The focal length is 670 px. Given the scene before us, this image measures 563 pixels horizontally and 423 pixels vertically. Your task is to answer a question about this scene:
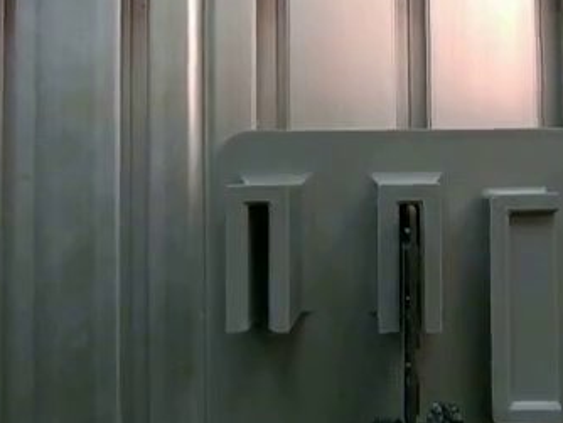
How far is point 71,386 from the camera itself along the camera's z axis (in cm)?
20.1

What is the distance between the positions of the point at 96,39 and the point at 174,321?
0.084 meters

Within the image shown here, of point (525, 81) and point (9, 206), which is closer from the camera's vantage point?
point (525, 81)

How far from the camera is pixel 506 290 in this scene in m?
0.167

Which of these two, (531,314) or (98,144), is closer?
(531,314)

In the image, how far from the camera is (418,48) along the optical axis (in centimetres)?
18.6

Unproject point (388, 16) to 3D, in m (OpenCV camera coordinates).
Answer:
(0.030, -0.055, 0.184)

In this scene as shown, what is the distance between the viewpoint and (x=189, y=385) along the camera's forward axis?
0.643 feet

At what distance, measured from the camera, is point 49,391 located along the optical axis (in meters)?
0.202

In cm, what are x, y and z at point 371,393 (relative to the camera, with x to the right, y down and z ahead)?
(2.5, 4.9, 18.4)

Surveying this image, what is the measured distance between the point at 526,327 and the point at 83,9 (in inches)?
5.99

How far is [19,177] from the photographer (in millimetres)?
202

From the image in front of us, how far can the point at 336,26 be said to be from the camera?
18.6 centimetres

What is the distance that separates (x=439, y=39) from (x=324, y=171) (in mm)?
49

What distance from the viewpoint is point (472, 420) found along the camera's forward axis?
0.592 ft

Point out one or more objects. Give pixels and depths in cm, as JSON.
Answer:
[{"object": "ram", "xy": [408, 297], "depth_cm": 16.4}]
